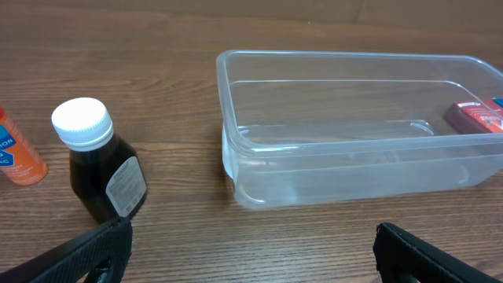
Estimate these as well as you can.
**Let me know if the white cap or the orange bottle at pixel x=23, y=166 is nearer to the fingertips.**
the white cap

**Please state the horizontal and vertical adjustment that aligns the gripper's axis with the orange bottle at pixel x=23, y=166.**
left 7.8 inches; down 1.7 inches

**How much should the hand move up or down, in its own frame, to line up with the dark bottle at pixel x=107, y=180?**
down 1.1 inches

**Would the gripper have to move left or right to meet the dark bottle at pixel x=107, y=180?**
left

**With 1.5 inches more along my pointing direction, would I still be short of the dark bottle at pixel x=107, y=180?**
yes

